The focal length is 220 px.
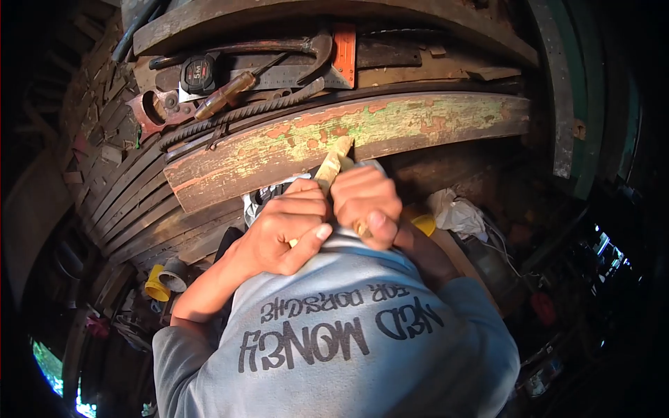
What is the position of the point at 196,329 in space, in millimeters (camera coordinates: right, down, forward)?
(-207, 177, 244)

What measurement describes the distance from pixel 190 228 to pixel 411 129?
64.70 inches

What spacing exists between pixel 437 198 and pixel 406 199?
27.9 centimetres

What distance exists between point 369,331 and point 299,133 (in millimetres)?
297

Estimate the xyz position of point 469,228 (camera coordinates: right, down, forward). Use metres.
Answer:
(1.019, 0.112, 1.349)

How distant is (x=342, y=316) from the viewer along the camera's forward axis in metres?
0.163

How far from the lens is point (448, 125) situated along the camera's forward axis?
36.4 cm

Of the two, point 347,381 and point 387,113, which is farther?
point 387,113

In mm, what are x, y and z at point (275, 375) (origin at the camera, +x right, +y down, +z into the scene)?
(-43, 124, 125)

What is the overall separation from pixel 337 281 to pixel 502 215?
2118 mm

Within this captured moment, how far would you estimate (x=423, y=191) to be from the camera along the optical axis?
149.0cm

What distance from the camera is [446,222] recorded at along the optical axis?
1.482 meters

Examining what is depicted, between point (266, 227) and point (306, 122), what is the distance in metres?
0.206

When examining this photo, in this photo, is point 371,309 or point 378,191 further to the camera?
point 378,191

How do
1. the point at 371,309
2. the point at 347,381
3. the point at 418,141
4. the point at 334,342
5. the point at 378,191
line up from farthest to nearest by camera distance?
the point at 418,141 → the point at 378,191 → the point at 371,309 → the point at 334,342 → the point at 347,381

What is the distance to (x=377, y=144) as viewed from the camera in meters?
0.365

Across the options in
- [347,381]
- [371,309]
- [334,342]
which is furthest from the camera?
[371,309]

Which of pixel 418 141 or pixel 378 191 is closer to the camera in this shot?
pixel 378 191

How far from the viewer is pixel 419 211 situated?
1525mm

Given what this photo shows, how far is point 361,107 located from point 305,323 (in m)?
0.318

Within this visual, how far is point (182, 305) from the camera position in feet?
0.868

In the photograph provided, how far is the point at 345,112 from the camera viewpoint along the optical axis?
32.0cm

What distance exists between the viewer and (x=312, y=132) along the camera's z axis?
331mm
